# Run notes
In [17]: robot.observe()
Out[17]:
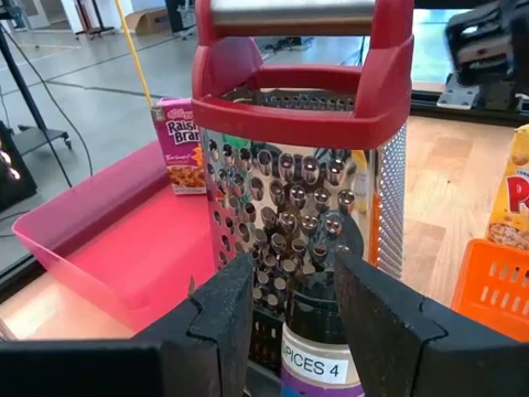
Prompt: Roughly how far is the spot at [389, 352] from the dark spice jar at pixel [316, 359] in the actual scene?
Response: roughly 11.0 cm

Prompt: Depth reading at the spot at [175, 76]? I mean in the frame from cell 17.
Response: roughly 380.5 cm

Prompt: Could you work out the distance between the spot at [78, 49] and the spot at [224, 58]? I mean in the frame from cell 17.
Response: roughly 604.5 cm

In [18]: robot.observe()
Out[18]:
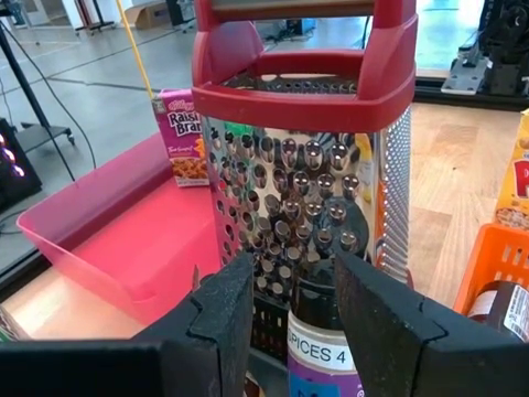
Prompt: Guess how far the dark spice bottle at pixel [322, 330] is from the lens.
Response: roughly 16.9 cm

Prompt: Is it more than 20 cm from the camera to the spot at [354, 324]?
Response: no

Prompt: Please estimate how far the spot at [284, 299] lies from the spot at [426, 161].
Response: roughly 32.1 cm

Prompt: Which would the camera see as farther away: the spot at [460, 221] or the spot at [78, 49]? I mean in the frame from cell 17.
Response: the spot at [78, 49]

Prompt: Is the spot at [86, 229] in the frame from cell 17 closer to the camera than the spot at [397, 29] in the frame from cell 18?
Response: no

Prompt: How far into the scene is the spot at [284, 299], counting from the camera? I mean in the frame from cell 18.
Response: roughly 24.1 cm

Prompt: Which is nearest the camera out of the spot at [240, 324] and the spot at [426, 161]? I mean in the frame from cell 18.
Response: the spot at [240, 324]

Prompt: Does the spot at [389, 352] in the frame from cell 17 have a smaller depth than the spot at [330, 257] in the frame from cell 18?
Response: yes

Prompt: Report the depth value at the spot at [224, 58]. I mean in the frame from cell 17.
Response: roughly 20.6 cm

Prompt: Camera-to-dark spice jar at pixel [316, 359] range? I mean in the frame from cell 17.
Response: roughly 17.0 cm

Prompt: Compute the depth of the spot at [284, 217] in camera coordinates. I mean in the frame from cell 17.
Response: roughly 20.3 cm

